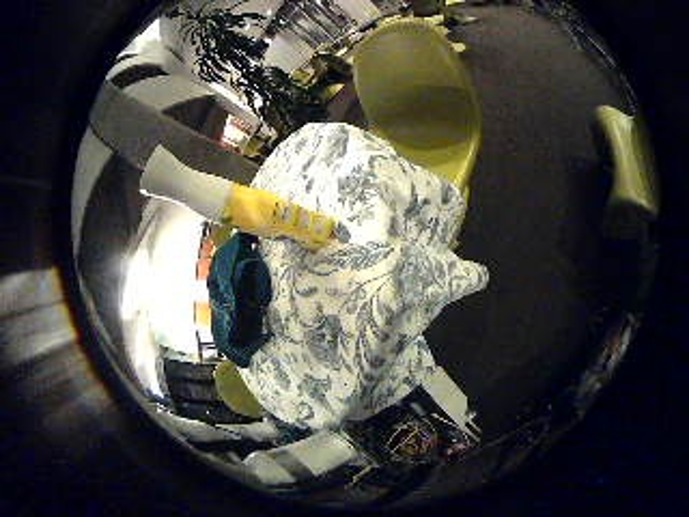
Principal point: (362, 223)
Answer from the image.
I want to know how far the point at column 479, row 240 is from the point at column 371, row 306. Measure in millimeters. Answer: 879mm
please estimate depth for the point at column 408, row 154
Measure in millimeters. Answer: 619mm
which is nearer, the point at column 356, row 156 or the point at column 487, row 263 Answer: The point at column 356, row 156
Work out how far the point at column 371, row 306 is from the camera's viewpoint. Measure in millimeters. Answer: 166mm
